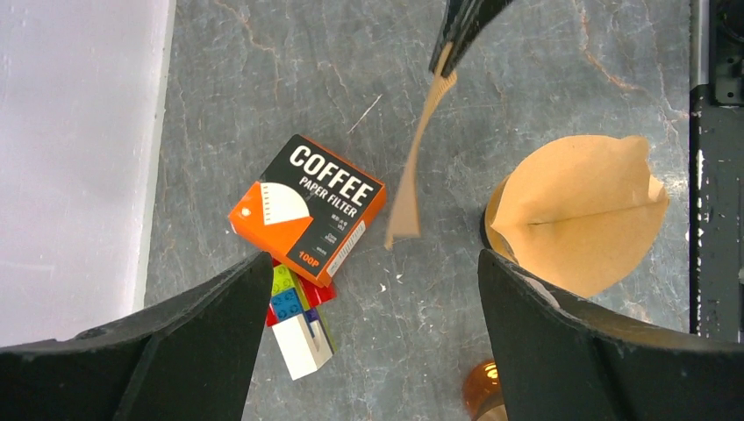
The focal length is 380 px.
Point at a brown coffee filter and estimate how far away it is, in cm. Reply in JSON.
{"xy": [577, 206], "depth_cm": 28.8}
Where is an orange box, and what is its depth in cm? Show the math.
Pixel: (305, 210)
Edge pixels: (262, 176), (357, 240)
Span in the image = sqrt((357 - 262)**2 + (240 - 176)**2) = 115 px
Actual span ~ 13.8 cm
Distance = focal length * actual span / span in the image = 380 * 13.8 / 115 = 45.6 cm
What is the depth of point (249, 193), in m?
0.45
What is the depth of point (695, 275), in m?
0.43
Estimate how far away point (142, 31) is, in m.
0.55
